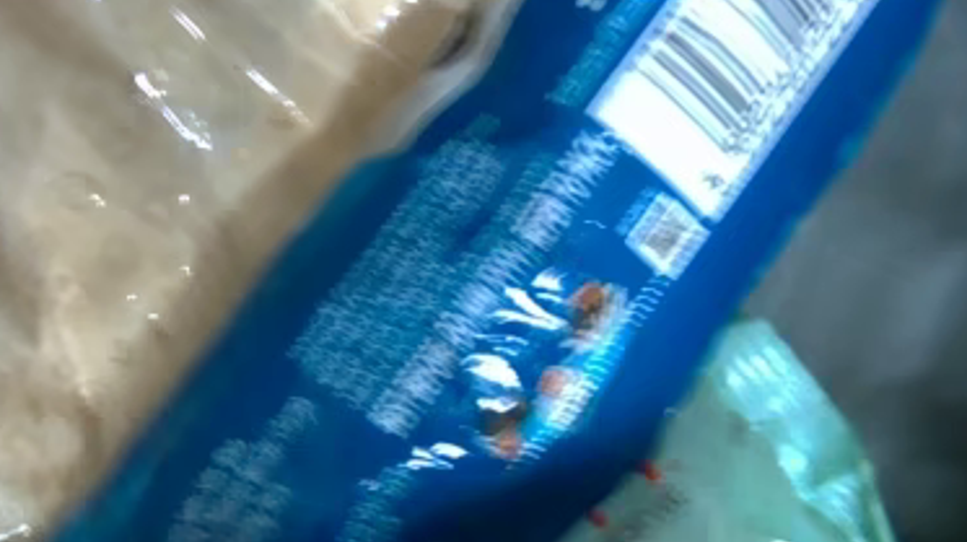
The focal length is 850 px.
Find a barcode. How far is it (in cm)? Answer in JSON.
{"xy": [719, 71], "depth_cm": 8.2}
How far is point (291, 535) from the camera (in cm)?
7.8
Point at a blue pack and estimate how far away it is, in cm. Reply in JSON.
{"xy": [431, 390], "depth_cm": 7.8}
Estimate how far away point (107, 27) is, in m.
0.100
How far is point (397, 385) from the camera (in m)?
0.078
